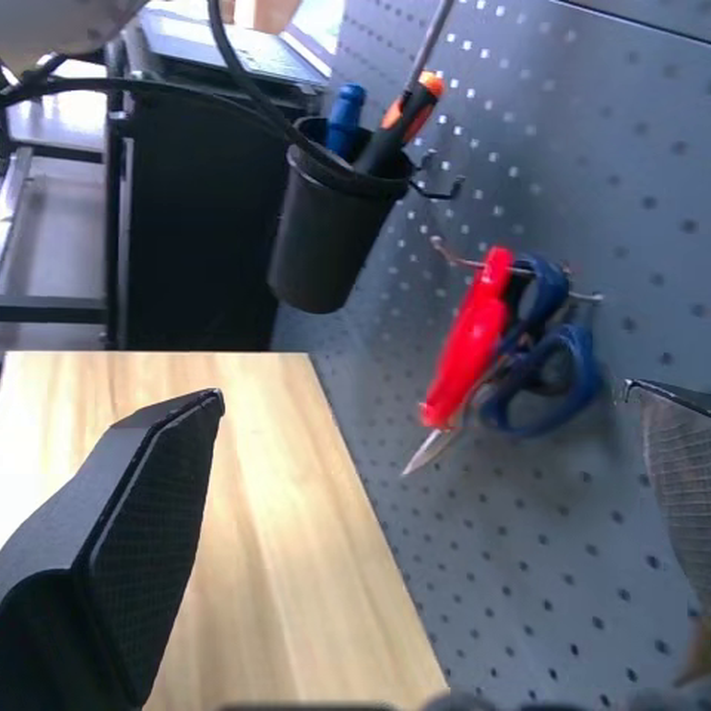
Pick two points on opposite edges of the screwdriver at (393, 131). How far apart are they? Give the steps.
Physical size: about 7.1 cm
Edges: (362, 171), (438, 76)
Size in pixels = sqrt((438 - 362)^2 + (171 - 76)^2) = 122 px
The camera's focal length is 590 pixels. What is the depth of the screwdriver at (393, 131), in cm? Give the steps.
Distance from the camera = focal length * physical size / size in pixels = 590 * 7.1 / 122 = 34.3 cm
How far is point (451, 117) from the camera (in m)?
0.384
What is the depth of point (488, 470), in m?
0.347
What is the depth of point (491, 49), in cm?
34.6
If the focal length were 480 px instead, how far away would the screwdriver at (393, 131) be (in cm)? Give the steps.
Distance from the camera = focal length * physical size / size in pixels = 480 * 7.1 / 122 = 27.9 cm
